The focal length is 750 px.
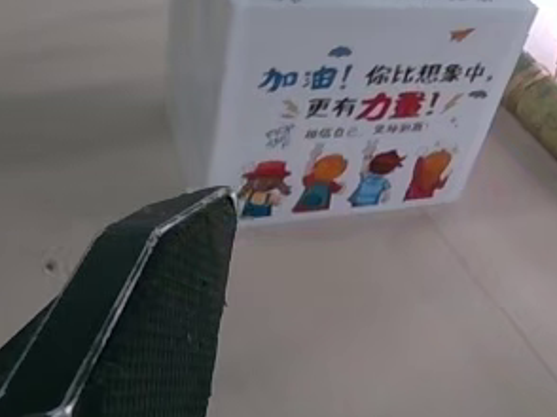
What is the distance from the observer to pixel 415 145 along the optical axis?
467 mm

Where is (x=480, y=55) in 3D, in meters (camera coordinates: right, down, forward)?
(0.122, -0.094, 0.431)

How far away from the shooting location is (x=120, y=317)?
0.237ft

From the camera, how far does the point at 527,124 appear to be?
576 millimetres

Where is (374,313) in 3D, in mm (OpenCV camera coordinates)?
(56, 59, 427)

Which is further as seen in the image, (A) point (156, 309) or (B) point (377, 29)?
(B) point (377, 29)

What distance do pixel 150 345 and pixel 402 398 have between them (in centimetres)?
33.1

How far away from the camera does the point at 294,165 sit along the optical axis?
1.490 feet

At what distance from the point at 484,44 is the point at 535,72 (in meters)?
0.17

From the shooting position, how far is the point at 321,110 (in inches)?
16.95

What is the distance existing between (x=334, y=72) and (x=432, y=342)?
0.534ft

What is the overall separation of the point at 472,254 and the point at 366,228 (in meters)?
0.07

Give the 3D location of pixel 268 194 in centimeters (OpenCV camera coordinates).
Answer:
(-0.5, -1.1, 46.3)

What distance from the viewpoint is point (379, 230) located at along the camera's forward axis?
0.47 metres

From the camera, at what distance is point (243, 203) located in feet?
1.52

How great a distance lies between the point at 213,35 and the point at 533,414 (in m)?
0.27

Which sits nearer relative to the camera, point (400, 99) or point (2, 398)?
point (2, 398)

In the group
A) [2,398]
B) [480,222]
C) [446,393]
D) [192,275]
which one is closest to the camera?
[2,398]

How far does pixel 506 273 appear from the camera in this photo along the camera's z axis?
1.528ft

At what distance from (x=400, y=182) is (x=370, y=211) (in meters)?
0.03

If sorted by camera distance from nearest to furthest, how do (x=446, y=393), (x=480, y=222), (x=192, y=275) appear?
(x=192, y=275) → (x=446, y=393) → (x=480, y=222)

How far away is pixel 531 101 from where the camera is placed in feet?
1.88
